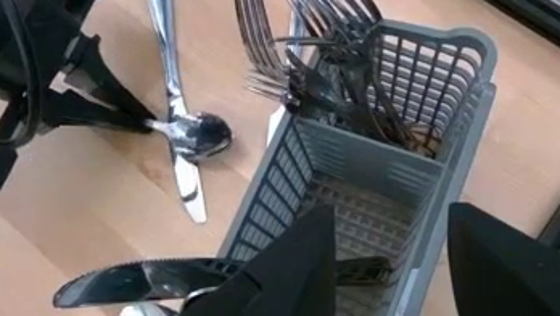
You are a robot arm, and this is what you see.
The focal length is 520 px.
which of the surface at <428, 181> and the surface at <263, 291> does the camera see from farther away Answer: The surface at <428, 181>, by depth.
Which has the larger depth value, the surface at <387, 108> or the surface at <559, 141>? Answer: The farther one is the surface at <559, 141>.
What's the camera's distance to the surface at <480, 187>, in centimetres? Answer: The depth is 38.1 centimeters.
From where this photo was taken, how far away is the surface at <359, 205>, in centimetres? Answer: Depth: 38.1 centimeters.
